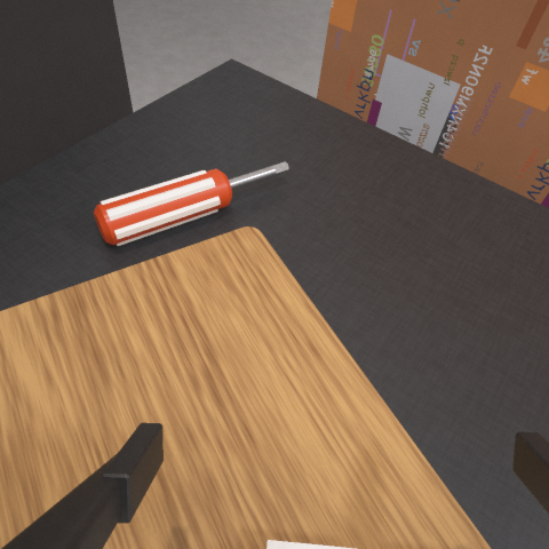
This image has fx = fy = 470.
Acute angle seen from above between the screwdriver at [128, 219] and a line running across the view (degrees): 31
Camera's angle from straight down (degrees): 39
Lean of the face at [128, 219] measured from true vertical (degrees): 36
